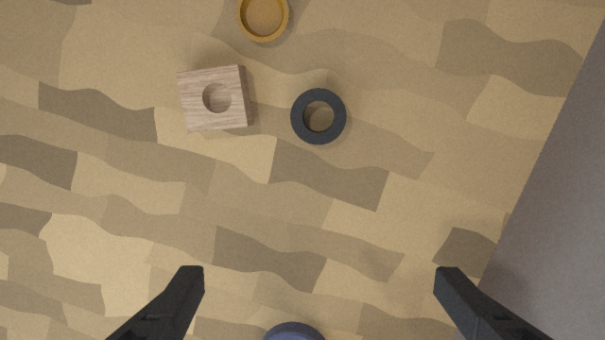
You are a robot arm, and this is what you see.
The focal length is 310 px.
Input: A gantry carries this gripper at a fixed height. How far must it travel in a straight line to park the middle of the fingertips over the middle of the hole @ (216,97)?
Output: 126 mm.
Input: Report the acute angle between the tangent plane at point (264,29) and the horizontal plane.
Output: 2 deg.
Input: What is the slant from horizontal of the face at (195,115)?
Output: 0 deg.
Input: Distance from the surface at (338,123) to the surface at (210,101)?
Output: 134 mm.
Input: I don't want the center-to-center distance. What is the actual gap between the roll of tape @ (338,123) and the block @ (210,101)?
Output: 42 mm.
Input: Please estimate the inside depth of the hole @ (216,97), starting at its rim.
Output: 11 mm.
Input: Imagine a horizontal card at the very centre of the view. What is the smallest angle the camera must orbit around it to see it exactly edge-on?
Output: 76 deg.
